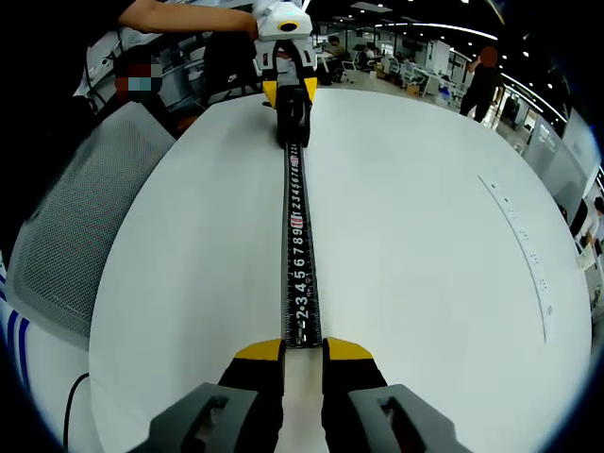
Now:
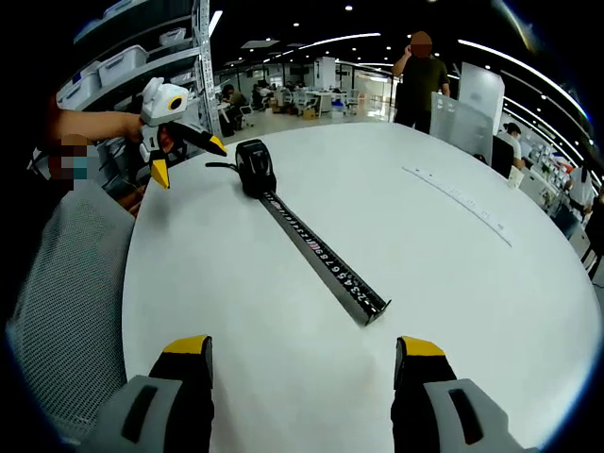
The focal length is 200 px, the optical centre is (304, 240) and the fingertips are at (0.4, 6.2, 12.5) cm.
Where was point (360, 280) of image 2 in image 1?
[315, 293]
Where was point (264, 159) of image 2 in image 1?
[298, 108]
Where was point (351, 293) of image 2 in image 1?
[293, 302]
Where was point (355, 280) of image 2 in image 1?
[310, 289]
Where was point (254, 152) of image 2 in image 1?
[290, 97]
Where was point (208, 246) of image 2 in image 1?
[210, 186]
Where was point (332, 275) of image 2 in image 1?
[288, 269]
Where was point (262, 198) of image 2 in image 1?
[286, 149]
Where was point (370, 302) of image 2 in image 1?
[305, 327]
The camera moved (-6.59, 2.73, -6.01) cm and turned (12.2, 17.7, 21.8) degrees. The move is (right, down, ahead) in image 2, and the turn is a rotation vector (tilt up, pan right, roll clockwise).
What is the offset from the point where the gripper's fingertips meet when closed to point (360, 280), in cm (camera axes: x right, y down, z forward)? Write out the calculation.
Same point in image 1: (315, 293)
Lens distortion: small
With the camera's turn undone = (315, 293) rotated by (-12.2, -17.7, -21.8) degrees = (282, 346)
Parallax in x = 282 - 360 = -78 px
Pixels from centre = 282 - 304 = -22 px
Depth = (focal length * move right - pixels from centre * move ahead) / parallax = (200 * (-6.59) - (-22) * (-6.01)) / (-78) = (-1318 - 132.22) / (-78) = -1450.22 / (-78) = 18.6 cm
Right of the camera ~ 5.4 cm
Down from the camera ~ 3.9 cm
Offset = (right, down, depth) - fingertips = (5.4, 3.9, 18.6) - (0.4, 6.2, 12.5) = (5.0, -2.3, 6.1) cm
Between the fingers? no
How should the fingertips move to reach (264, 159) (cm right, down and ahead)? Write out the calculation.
Same point in image 1: (298, 108)
Lens distortion: noticeable, but triangulation still works here
With the camera's turn undone = (298, 108) rotated by (-12.2, -17.7, -21.8) degrees = (197, 175)
Parallax in x = 197 - 264 = -67 px
Pixels from centre = 197 - 304 = -107 px
Depth = (focal length * move right - pixels from centre * move ahead) / parallax = (200 * (-6.59) - (-107) * (-6.01)) / (-67) = (-1318 - 643.07) / (-67) = -1961.07 / (-67) = 29.3 cm
Right of the camera ~ -6.3 cm
Down from the camera ~ -12.8 cm
Offset = (right, down, depth) - fingertips = (-6.3, -12.8, 29.3) - (0.4, 6.2, 12.5) = (-6.7, -19.0, 16.8) cm
Between the fingers? no
